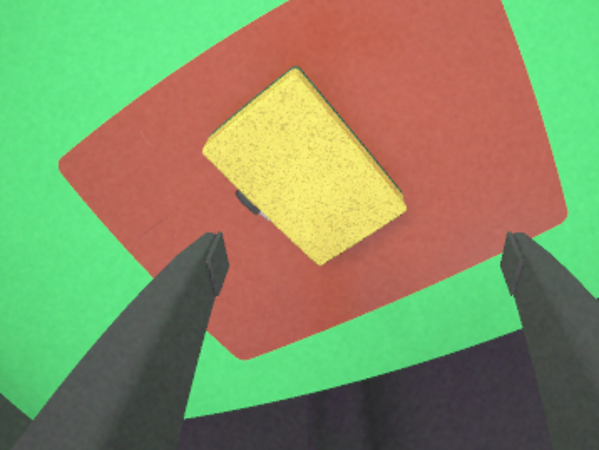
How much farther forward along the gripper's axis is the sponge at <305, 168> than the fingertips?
~11.7 cm
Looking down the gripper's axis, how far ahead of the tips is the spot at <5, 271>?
~11.5 cm
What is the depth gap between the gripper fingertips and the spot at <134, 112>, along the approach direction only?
~13.1 cm
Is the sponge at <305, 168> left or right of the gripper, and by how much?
Left by 3.5 cm
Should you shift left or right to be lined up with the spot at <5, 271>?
Left
